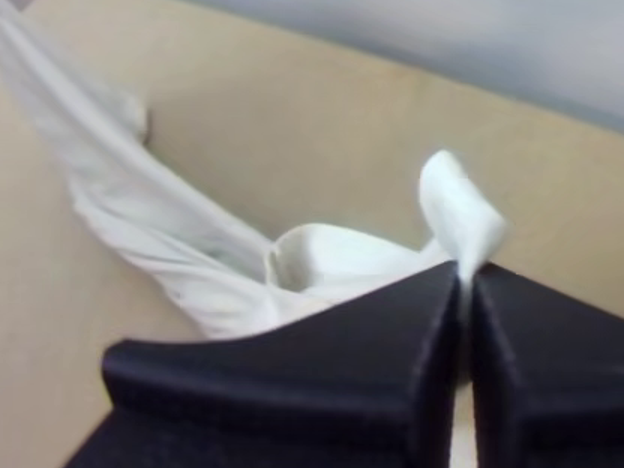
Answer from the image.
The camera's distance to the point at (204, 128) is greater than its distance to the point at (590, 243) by 112 mm.
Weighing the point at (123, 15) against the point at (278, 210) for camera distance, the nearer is the point at (278, 210).
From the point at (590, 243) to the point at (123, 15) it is 586 mm.
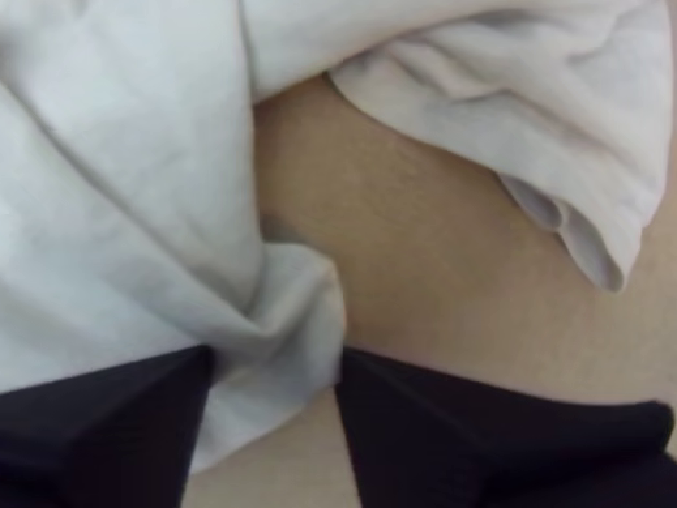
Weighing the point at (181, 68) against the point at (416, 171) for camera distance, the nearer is the point at (181, 68).
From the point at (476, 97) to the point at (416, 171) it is 27 mm.
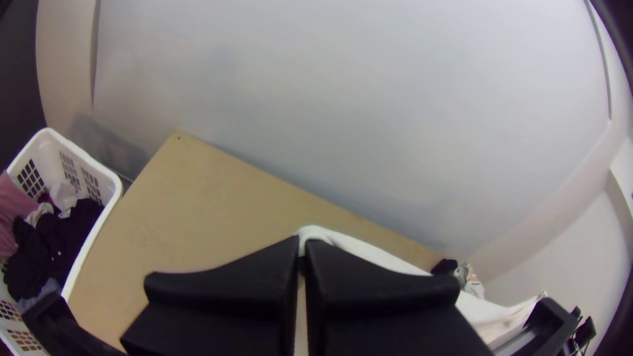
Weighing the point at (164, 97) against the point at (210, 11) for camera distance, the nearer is the point at (210, 11).
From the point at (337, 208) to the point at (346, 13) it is 528 mm.
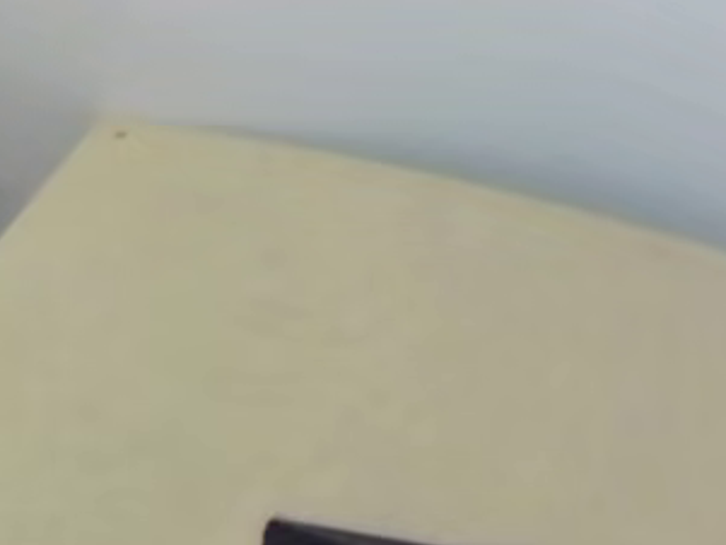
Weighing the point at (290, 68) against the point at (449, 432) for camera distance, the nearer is the point at (449, 432).
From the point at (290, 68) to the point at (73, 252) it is 221 mm.
